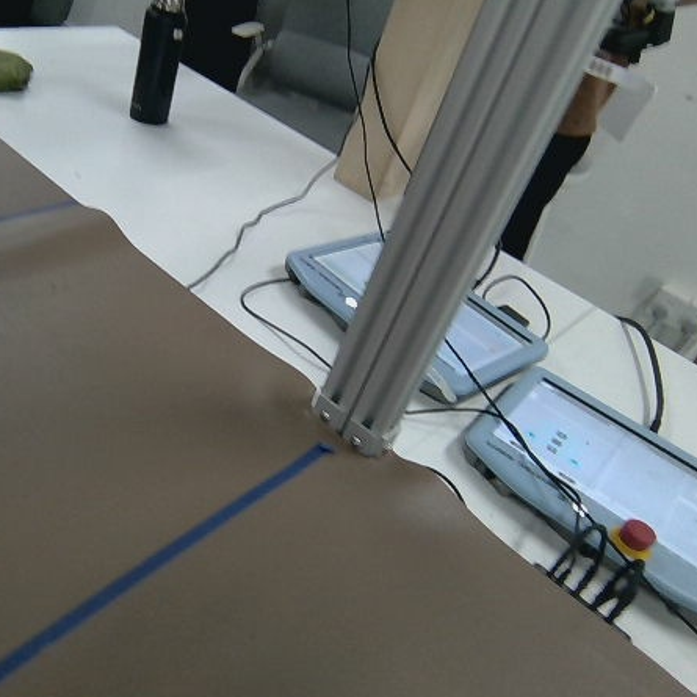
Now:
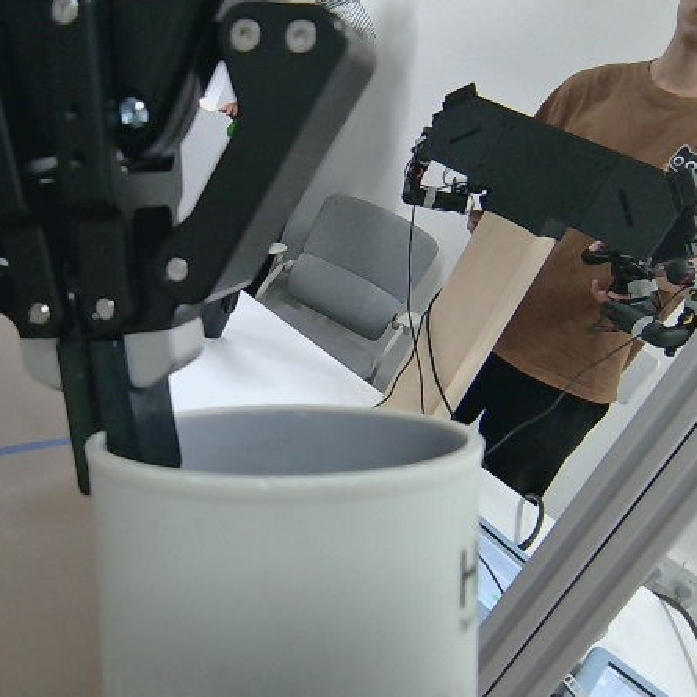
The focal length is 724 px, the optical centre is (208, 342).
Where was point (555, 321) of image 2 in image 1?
hidden
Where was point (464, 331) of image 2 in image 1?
[411, 73]
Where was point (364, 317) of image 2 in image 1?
[352, 91]
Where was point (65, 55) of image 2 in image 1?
out of view
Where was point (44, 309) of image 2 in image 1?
out of view
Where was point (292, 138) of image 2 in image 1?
out of view
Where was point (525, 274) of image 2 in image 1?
out of view
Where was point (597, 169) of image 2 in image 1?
out of view
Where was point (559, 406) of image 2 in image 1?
hidden
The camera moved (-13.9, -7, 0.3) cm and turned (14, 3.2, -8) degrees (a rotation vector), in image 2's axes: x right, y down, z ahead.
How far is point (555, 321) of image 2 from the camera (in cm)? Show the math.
In image 1: hidden, so can't triangulate
Depth ≈ 146.3 cm
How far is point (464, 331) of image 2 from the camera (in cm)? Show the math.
In image 1: (411, 73)
Lens distortion: small
Without the rotation = (411, 73) rotated by (-14, -3.2, 8) degrees = (380, 288)
Disparity in x = 380 − 464 = -84 px
Pixels from centre = 380 − 208 = 172 px
Depth = (focal length × move right − pixels from centre × move ahead) / disparity = (724 × (-13.9) − 172 × 0.3) / (-84) = (-10063.6 − 51.6) / (-84) = -10115.2 / (-84) = 120.4 cm
